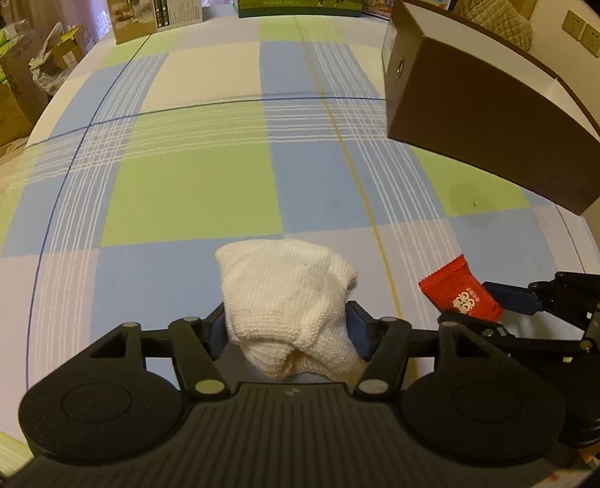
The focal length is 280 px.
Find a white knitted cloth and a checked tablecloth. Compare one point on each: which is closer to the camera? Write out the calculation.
White knitted cloth: pixel (288, 307), depth ≈ 12.2 cm
Checked tablecloth: pixel (187, 187), depth ≈ 21.8 cm
Comparison: 12.2 < 21.8
Closer: white knitted cloth
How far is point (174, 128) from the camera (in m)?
0.25
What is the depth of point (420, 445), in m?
0.04
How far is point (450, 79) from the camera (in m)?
0.18
